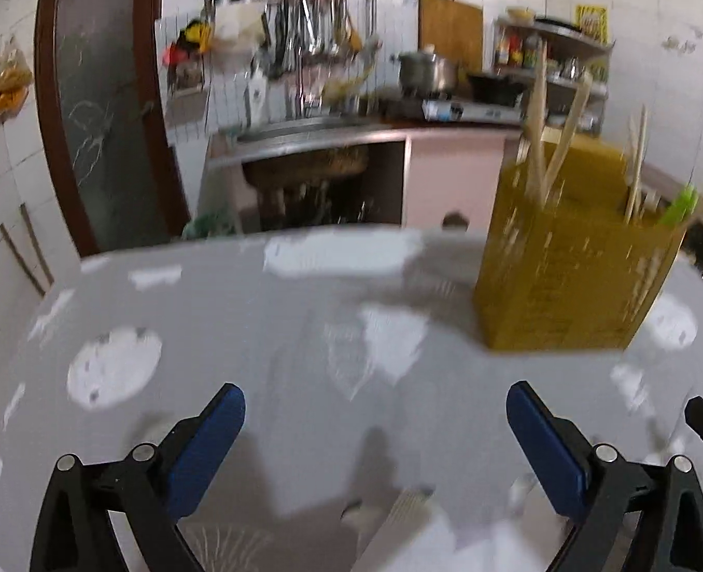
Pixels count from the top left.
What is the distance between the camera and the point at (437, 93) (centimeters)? around 105.7 centimeters
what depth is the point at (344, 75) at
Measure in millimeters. around 1204 millimeters
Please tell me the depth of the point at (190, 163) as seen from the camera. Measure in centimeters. around 120.8 centimeters
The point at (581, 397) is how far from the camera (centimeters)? around 18.4 centimeters
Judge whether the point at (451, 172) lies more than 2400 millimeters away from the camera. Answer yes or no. no
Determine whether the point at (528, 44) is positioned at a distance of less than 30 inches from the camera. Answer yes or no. no
